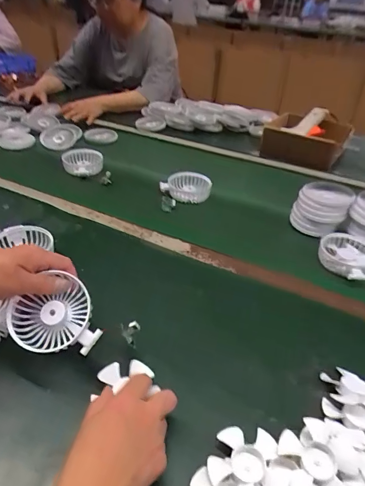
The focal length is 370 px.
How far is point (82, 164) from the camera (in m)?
0.849
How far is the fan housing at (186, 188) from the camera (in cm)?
79.3
